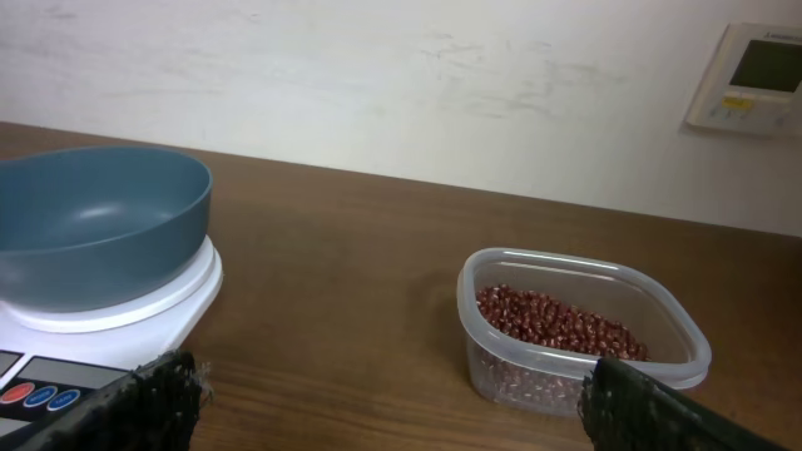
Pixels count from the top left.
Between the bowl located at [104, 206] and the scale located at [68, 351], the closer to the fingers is the scale.
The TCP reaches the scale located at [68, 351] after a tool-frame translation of 217 mm to the left, 114 mm down and 133 mm forward.
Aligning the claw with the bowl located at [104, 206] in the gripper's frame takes 262 mm to the left and 62 mm down.
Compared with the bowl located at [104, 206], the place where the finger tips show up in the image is lower.
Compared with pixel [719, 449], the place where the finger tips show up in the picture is higher.
